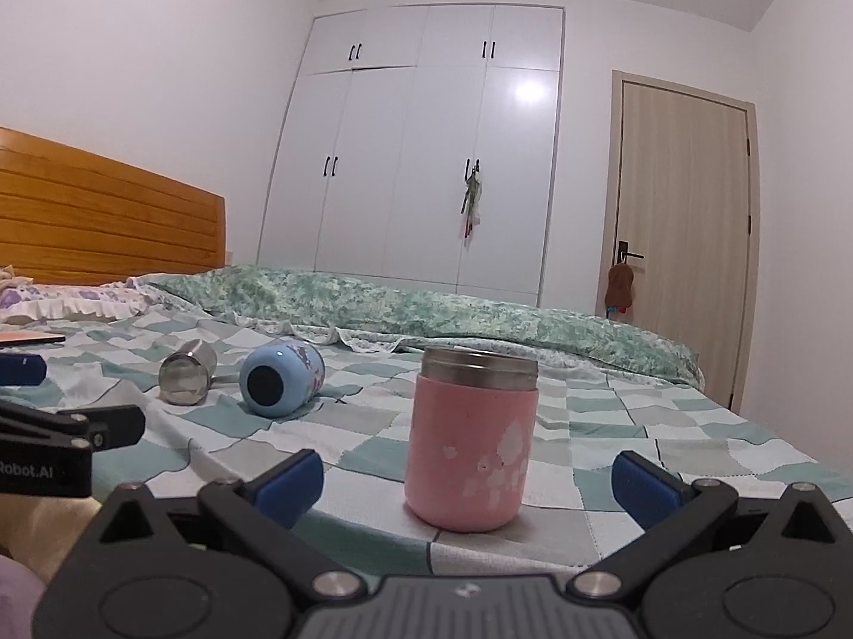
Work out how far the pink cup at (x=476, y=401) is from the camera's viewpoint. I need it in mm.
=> The depth is 266 millimetres.
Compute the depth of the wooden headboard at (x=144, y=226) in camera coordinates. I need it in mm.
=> 1483 millimetres, roughly.
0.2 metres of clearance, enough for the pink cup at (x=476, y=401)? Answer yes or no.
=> Yes.
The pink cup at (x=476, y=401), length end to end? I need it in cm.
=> My estimate is 11.5 centimetres.
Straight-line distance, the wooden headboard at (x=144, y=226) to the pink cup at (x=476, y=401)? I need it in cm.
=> Estimated: 195.2 centimetres.
